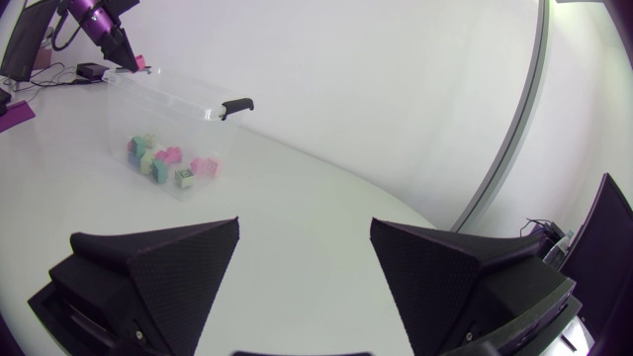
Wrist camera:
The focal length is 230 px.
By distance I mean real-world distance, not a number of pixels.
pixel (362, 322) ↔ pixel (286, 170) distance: 43 centimeters
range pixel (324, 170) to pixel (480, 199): 53 centimeters
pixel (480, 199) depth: 56 centimeters
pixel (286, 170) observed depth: 61 centimeters
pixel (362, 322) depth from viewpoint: 26 centimeters
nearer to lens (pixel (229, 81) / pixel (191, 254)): Pixel (191, 254)
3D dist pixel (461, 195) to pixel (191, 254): 102 centimeters
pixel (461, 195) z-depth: 80 centimeters
